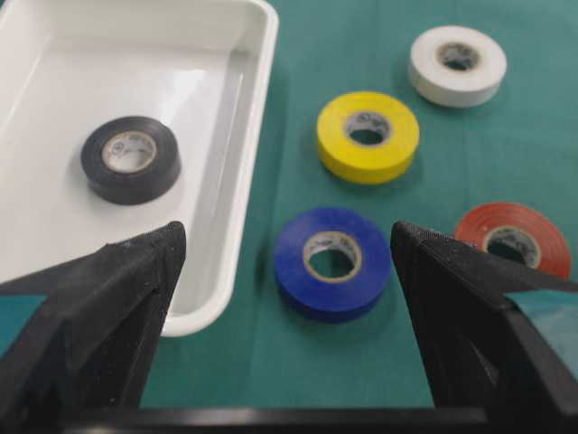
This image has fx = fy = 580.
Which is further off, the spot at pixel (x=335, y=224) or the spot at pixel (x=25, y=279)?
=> the spot at pixel (x=335, y=224)
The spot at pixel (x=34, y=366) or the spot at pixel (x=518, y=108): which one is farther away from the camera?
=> the spot at pixel (x=518, y=108)
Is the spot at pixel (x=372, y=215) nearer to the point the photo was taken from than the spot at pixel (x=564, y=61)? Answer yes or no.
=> yes
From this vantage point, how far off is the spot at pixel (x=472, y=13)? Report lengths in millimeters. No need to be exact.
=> 526 millimeters
